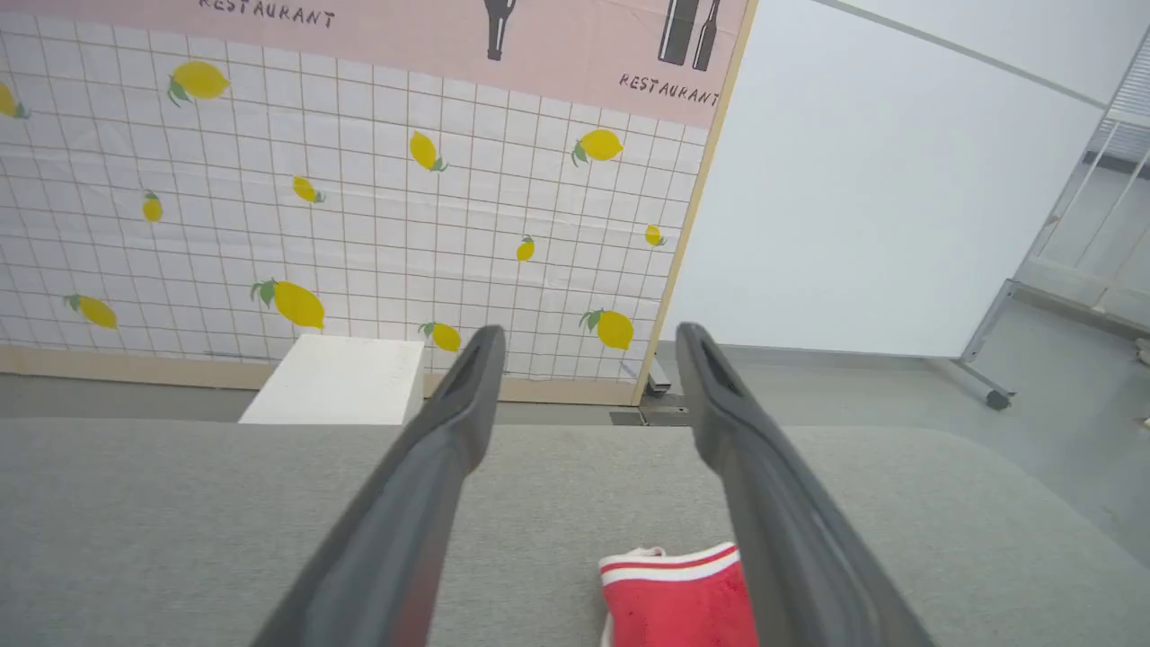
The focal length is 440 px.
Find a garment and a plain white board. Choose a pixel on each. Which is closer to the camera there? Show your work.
Garment: pixel (676, 594), depth: about 23.8 cm
Plain white board: pixel (896, 154), depth: about 103.1 cm
Depths: 23.8 < 103.1
Answer: garment
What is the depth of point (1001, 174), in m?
1.112
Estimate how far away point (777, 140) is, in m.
0.968
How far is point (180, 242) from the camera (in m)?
0.690
